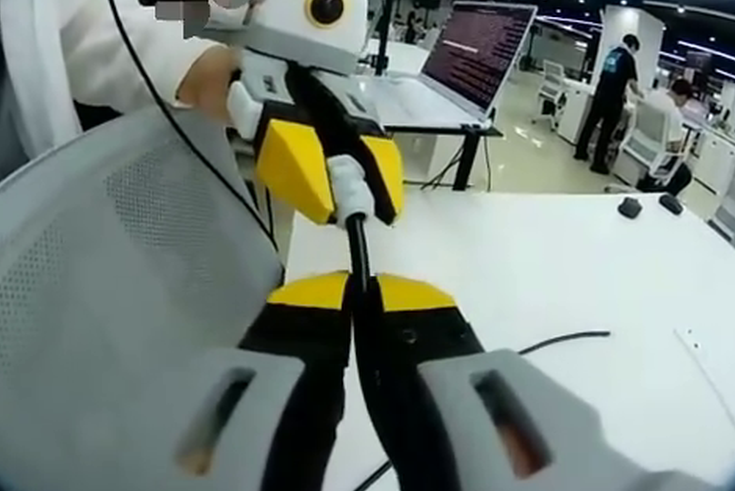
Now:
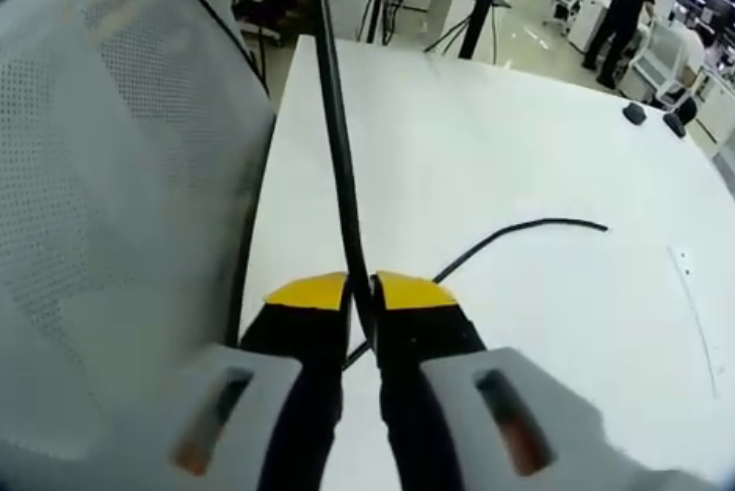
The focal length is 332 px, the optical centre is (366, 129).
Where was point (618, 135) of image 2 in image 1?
[614, 234]
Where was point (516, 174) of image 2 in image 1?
[517, 302]
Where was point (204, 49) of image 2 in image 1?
[217, 212]
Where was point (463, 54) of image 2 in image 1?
[457, 184]
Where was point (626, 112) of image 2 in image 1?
[621, 208]
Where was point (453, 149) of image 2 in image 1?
[456, 288]
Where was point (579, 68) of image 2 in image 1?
[571, 160]
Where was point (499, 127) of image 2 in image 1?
[498, 257]
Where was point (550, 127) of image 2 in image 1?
[548, 246]
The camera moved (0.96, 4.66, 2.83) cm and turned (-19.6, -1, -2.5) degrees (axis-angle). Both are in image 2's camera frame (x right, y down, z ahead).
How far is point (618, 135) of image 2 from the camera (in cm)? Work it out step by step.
In image 1: (614, 234)
Lens distortion: too large to triangulate
Estimated depth ≈ 55.0 cm
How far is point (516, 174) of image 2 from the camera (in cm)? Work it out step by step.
In image 1: (517, 302)
Lens distortion: too large to triangulate
Estimated depth ≈ 39.9 cm
